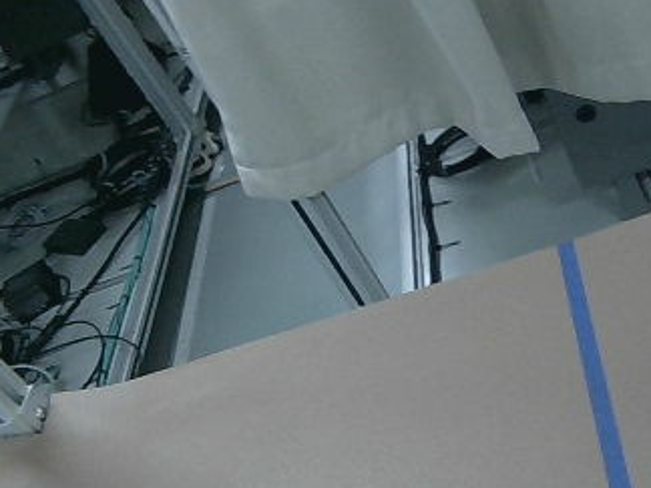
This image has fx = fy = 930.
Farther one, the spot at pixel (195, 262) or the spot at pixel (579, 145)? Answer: It's the spot at pixel (195, 262).
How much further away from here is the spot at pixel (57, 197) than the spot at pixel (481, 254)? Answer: 0.99 metres more distance.
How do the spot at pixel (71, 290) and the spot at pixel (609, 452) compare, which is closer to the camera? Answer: the spot at pixel (609, 452)
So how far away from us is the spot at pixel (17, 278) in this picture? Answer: 2.39 metres.
